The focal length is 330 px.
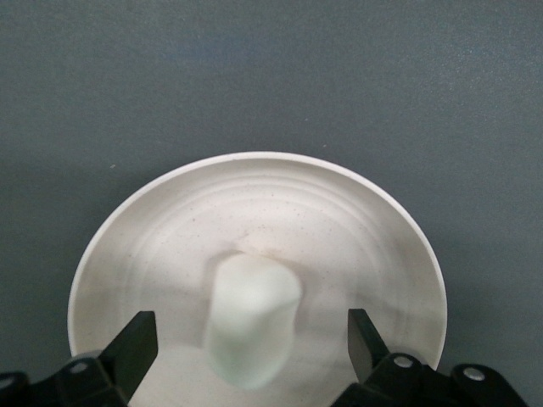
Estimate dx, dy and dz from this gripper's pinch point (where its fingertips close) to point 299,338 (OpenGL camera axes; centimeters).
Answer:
(2.6, -1.8, -3.6)

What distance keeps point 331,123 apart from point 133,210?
0.110 metres

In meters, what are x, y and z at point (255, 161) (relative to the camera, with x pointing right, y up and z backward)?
(-0.009, 0.021, -0.154)

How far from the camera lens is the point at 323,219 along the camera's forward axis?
7.14 inches

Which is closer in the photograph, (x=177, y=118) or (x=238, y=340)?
(x=177, y=118)

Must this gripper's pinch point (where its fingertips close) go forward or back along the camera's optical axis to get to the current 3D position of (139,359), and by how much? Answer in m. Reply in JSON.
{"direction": "back", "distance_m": 0.031}

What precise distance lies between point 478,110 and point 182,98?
15.6 centimetres

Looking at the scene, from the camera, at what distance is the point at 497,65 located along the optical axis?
0.168 m

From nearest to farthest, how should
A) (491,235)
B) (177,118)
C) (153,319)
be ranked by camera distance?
1. (153,319)
2. (177,118)
3. (491,235)

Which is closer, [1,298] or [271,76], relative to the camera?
[271,76]

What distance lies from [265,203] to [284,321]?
0.243ft

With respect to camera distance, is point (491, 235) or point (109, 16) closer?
point (109, 16)

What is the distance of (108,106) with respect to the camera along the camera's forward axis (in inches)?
6.63

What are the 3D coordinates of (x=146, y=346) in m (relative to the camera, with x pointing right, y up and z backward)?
(-0.055, -0.060, -0.140)

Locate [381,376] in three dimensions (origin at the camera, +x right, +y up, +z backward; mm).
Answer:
(32, -51, -98)

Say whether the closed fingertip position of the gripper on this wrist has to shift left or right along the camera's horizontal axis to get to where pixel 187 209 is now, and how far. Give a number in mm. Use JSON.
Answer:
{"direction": "left", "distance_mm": 36}

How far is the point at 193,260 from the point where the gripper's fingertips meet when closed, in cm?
5.2

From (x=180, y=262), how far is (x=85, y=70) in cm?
11.0

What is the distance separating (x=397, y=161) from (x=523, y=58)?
80 millimetres

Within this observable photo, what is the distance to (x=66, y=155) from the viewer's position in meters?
0.174

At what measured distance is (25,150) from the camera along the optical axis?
173 mm

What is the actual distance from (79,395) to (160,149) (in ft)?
0.385

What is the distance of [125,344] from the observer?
122 mm

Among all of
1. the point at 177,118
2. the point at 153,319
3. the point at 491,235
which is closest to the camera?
the point at 153,319

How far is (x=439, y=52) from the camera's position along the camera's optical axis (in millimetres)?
166

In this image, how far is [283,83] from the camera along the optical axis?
0.551 ft

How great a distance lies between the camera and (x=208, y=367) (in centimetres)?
20.3
